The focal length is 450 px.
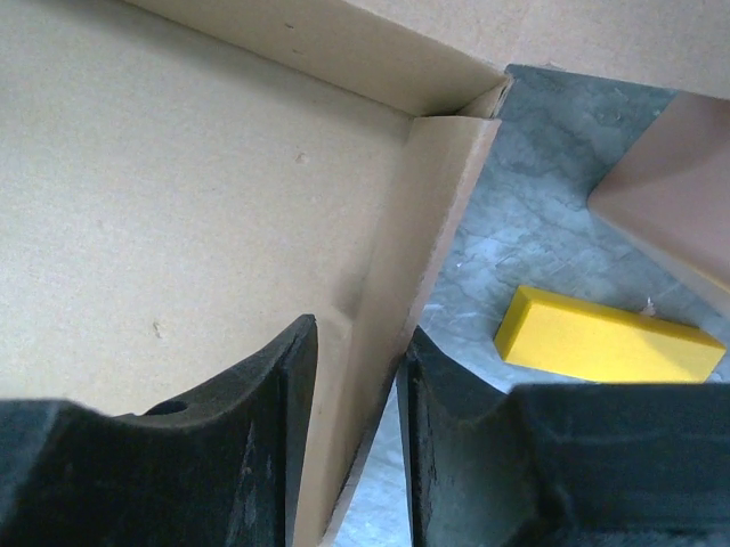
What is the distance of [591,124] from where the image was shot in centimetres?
15.4

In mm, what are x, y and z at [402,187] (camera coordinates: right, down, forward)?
(9, -26, 142)

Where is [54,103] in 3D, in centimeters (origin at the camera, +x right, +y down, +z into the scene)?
(-10.2, -5.3, 14.1)

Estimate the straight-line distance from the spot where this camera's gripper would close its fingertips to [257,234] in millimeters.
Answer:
49

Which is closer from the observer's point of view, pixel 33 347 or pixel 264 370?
pixel 264 370

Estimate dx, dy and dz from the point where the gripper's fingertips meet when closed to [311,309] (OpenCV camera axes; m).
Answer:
(-0.020, -0.002, 0.022)

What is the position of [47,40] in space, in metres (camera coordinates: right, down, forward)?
(-0.099, -0.070, 0.135)

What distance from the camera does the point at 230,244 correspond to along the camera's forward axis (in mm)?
160

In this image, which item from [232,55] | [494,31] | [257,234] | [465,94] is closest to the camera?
[494,31]

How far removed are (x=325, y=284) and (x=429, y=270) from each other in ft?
0.224

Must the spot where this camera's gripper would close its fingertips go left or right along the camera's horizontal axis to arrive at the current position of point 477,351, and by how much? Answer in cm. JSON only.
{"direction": "right", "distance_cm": 4.7}

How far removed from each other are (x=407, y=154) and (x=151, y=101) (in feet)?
0.274

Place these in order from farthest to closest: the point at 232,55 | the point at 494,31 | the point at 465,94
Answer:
the point at 232,55 > the point at 465,94 > the point at 494,31

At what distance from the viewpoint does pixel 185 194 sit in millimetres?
153

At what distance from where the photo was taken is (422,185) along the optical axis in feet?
0.399

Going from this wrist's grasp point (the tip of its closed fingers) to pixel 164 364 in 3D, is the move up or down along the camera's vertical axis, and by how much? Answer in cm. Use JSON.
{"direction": "down", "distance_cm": 2.1}

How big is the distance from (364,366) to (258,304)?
5.1 cm

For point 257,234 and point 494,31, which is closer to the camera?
point 494,31

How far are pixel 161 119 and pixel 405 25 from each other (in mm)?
96

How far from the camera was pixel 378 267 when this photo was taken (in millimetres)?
152

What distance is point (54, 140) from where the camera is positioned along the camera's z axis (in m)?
0.145

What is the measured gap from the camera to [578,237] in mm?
171

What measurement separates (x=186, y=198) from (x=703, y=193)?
0.157m

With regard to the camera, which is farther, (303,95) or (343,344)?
(343,344)

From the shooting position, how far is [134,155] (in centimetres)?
14.8

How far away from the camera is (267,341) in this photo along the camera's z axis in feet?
0.578

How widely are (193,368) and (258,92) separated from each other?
10.9 centimetres
